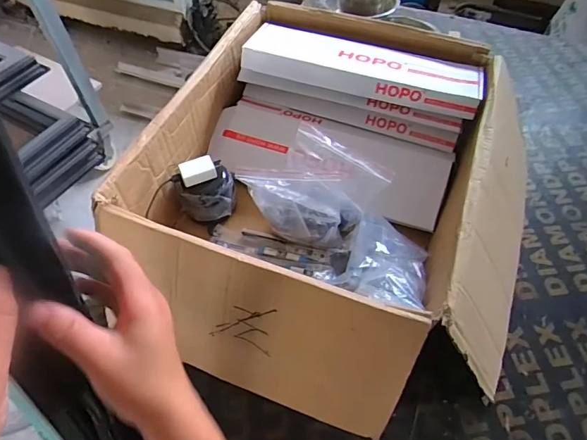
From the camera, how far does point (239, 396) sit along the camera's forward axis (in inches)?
22.87

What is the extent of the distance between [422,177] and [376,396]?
394 millimetres

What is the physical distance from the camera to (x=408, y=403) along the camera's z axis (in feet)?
1.866

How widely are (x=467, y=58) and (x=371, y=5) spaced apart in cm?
44.8

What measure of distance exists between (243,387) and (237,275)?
0.584ft

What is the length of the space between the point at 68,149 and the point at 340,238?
1.285 metres

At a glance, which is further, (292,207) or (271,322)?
(292,207)

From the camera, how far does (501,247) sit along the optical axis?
0.648 m

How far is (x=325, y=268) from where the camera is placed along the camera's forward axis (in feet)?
2.182

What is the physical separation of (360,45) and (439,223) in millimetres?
363

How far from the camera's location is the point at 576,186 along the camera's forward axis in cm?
80.6

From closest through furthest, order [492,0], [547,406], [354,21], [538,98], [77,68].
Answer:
[547,406] → [354,21] → [538,98] → [77,68] → [492,0]

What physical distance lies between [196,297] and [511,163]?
0.517 meters

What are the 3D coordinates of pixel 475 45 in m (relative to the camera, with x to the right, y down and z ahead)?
(0.332, -0.319, 0.756)

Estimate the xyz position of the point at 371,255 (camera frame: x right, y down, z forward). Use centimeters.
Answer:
(10.6, 4.9, 56.4)

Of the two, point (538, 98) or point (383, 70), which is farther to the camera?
point (538, 98)

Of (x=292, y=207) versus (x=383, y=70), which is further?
(x=383, y=70)

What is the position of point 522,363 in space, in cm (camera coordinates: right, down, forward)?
(33.4, 21.0, 59.8)

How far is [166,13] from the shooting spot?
7.898 feet

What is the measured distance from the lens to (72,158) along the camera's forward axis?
1.599m

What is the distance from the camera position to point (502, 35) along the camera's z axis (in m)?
1.136

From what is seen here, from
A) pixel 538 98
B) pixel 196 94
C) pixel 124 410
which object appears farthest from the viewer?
pixel 538 98

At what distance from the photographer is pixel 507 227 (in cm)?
66.5
